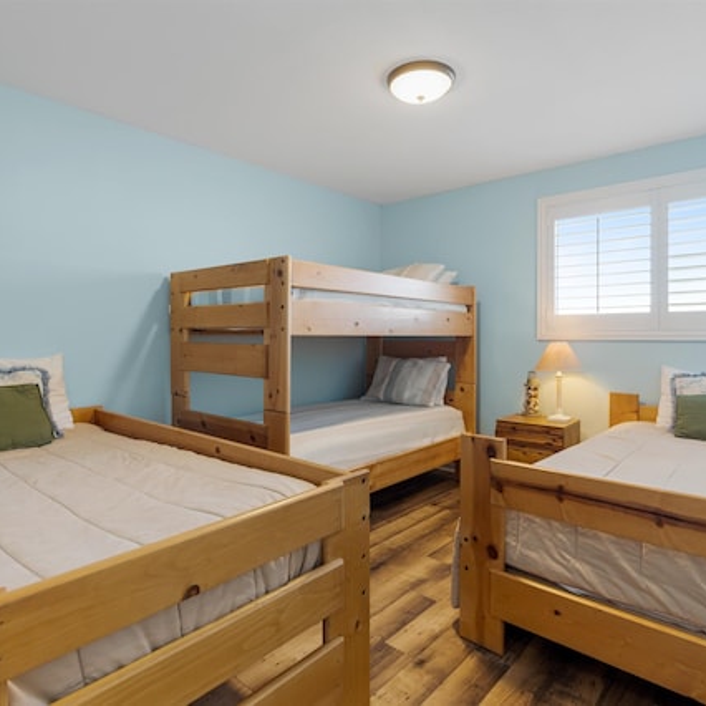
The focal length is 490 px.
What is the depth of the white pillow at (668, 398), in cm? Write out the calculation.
Edge pixels: (673, 367), (659, 427)
Physical size ≈ 34.8 cm
Size in the image = √((673 - 659)² + (427 - 367)²) = 62 px
Depth = focal length · physical size / size in the image = 490 · 34.8 / 62 = 275.0 cm
